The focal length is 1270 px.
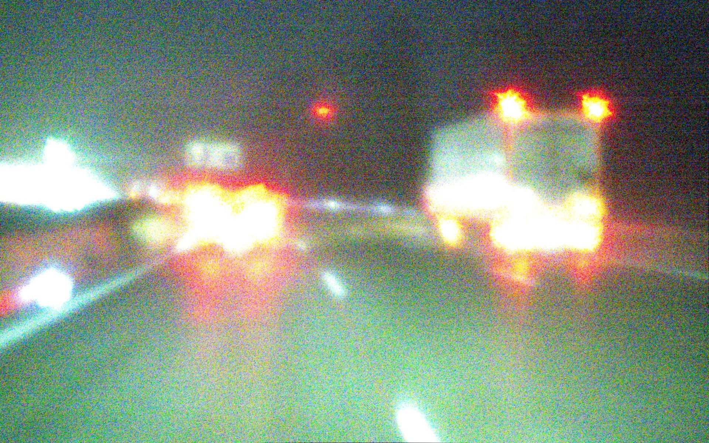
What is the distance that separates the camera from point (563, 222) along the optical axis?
106 feet

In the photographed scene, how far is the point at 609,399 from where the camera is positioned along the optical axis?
9.78 m

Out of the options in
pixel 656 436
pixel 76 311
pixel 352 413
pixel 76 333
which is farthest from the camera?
pixel 76 311

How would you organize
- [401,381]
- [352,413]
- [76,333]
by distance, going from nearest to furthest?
1. [352,413]
2. [401,381]
3. [76,333]

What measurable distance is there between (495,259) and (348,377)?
70.8ft

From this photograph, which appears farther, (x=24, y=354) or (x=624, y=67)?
(x=624, y=67)

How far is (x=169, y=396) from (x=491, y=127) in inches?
907

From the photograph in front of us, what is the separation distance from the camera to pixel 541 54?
31.9 metres

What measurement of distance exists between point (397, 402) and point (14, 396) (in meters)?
2.98

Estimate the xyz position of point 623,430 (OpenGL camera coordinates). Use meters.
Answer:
(1.80, -1.40, -8.38)

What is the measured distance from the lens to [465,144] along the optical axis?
32.2 meters

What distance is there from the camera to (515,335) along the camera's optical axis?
14826 millimetres

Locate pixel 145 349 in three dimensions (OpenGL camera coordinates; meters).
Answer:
(-2.07, -1.32, -12.68)

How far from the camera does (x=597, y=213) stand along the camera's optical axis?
32.3m

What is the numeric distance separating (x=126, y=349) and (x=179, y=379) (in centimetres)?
214

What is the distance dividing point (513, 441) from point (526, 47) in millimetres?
24889

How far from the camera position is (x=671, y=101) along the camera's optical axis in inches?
1251

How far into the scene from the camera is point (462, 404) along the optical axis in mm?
9515

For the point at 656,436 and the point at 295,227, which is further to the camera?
the point at 295,227

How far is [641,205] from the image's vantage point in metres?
32.0

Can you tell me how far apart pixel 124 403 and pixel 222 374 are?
177 centimetres

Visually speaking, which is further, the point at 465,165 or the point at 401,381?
the point at 465,165

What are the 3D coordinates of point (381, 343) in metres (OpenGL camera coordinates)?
(0.31, -1.35, -13.52)
